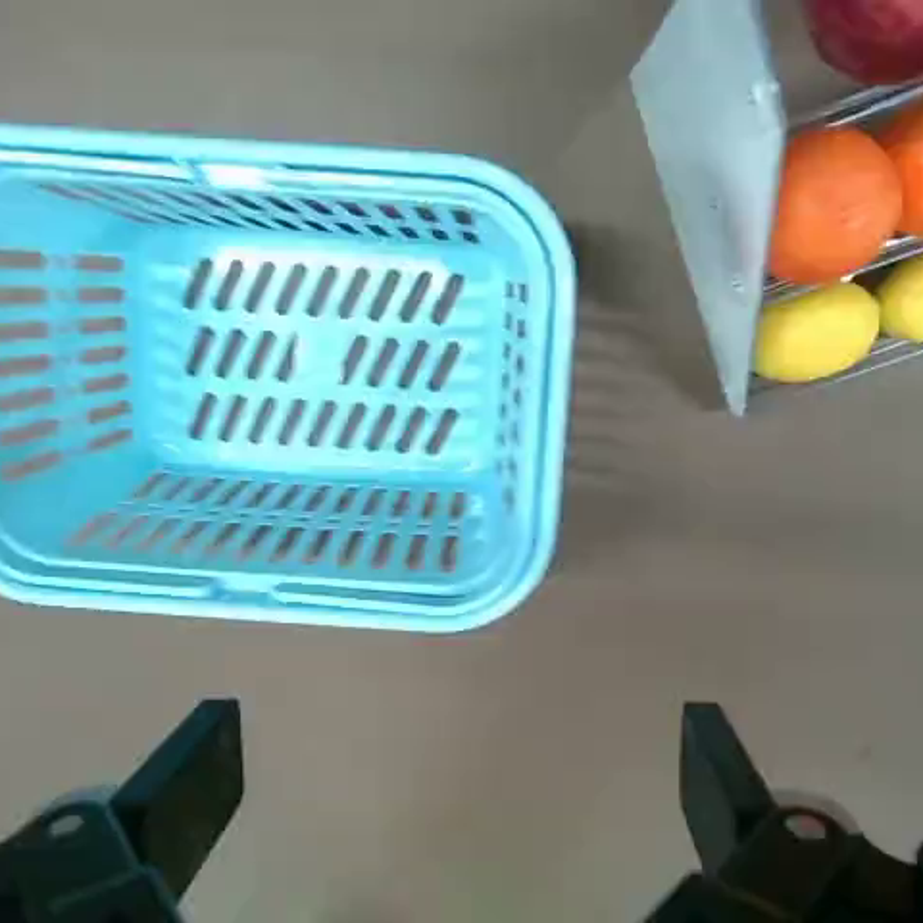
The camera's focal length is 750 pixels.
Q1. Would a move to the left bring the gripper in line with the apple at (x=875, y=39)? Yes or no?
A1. No.

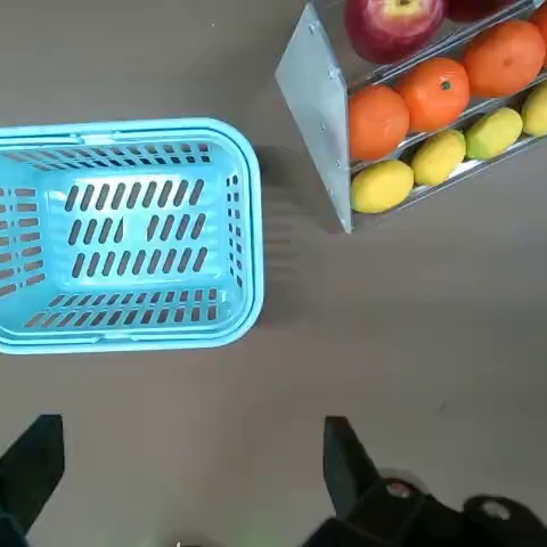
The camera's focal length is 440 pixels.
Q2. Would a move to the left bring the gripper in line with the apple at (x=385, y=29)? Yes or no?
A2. No.

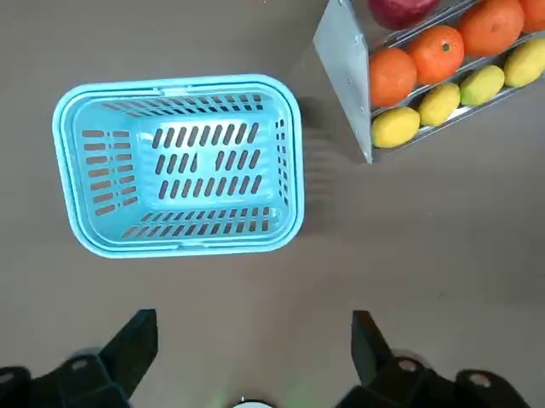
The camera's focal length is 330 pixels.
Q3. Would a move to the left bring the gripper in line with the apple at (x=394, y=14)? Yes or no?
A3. No.

